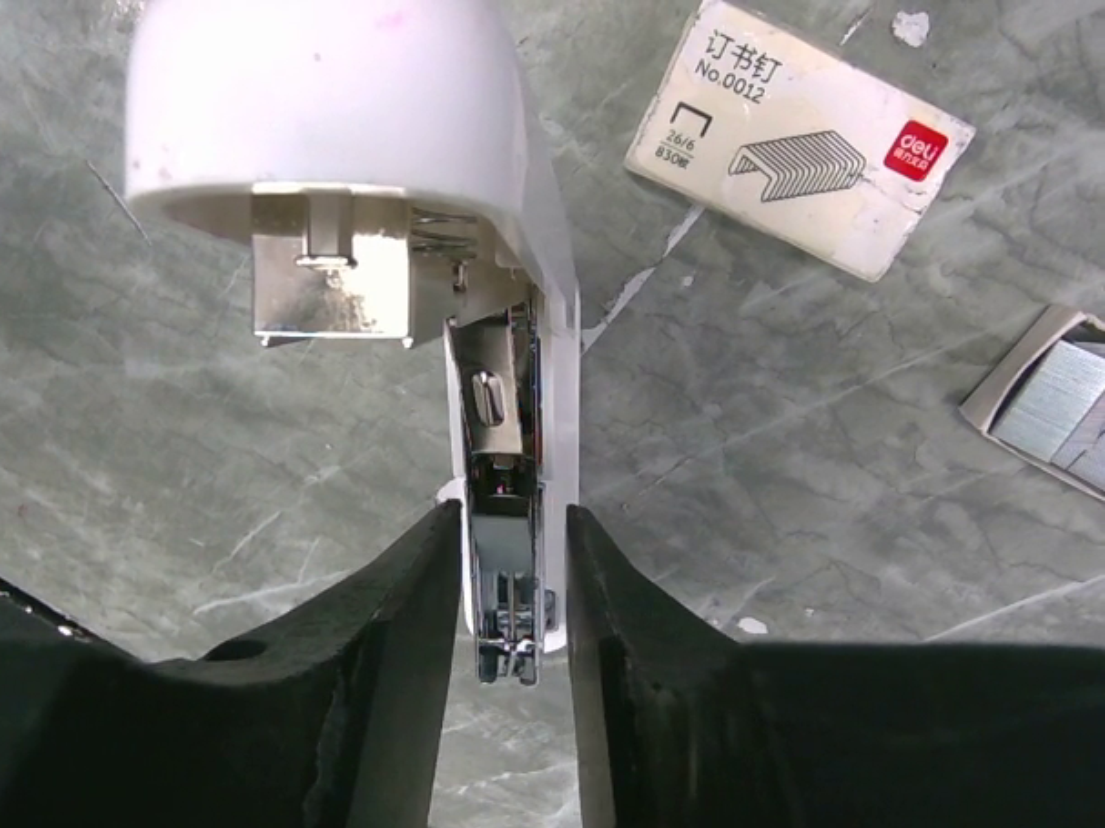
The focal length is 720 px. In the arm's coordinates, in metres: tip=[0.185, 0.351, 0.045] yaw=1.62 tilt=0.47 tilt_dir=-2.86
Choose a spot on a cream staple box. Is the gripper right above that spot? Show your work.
Cream staple box: pixel (783, 137)
Going straight down, the gripper lands at: (511, 519)
Gap right in the picture: about 0.049 m
Gap up in the picture: about 0.074 m
Picture right, in the arm's axes = (cos(yaw), sin(yaw)) = (cos(1.62), sin(1.62)) = (-0.049, 0.999)
Picture up, in the arm's axes = (-sin(yaw), cos(yaw)) = (-0.999, -0.049)
Move = gap right * picture right + gap up * picture up = 0.049 * (-0.049, 0.999) + 0.074 * (-0.999, -0.049) = (-0.076, 0.045) m
Target = tip + move = (0.185, 0.351) + (-0.076, 0.045) = (0.109, 0.396) m
Distance to move = sqrt((-0.076)^2 + 0.045^2) = 0.088 m
Lined up (within 0.02 m)? 0.088 >= 0.02, so no
